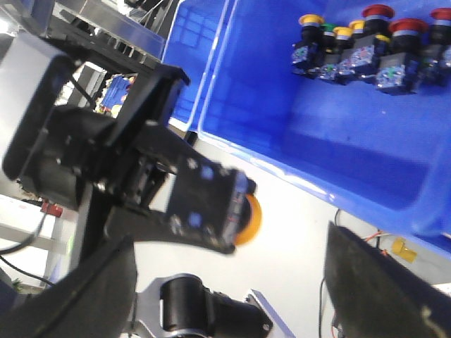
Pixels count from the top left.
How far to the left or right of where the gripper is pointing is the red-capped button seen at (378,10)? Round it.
Around 18 centimeters to the right.
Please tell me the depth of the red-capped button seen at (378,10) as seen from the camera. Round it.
That's 42 centimeters.
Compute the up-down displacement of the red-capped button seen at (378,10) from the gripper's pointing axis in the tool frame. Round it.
Estimate: 9 centimeters up.
